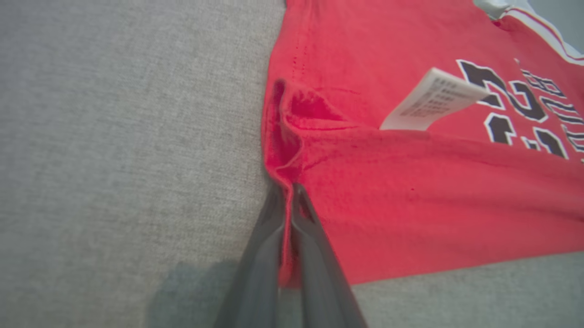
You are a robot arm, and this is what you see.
Quick one: depth of the point at (x=405, y=243)? Round it. Reply in plain English. About 10 cm from the camera.
Camera distance of the point at (x=535, y=262)? Round it. Reply in plain English. 12 cm from the camera.
distance camera the point at (x=324, y=168)
Round it. Reply in plain English. Looks like 10 cm.
Range to the point at (x=375, y=186)? Round it. Reply in plain English. Somewhere near 10 cm.
Estimate how far from the lens the point at (x=195, y=126) is. Round it. Reply in plain English. 10 cm, roughly.
How much distance separates the camera from the point at (x=99, y=202)? Round it. Reply in plain English. 8 cm or so.
please estimate depth for the point at (x=184, y=173)
Round it. Reply in plain English. That's 9 cm.
